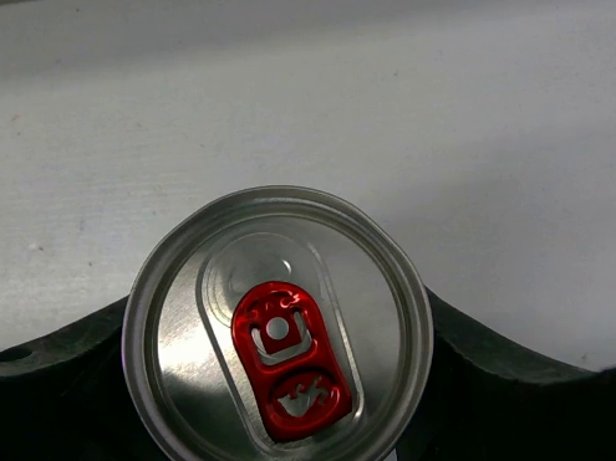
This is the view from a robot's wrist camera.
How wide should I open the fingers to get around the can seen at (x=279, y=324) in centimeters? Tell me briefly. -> The can seen at (x=279, y=324) measures 5.2 centimetres across.
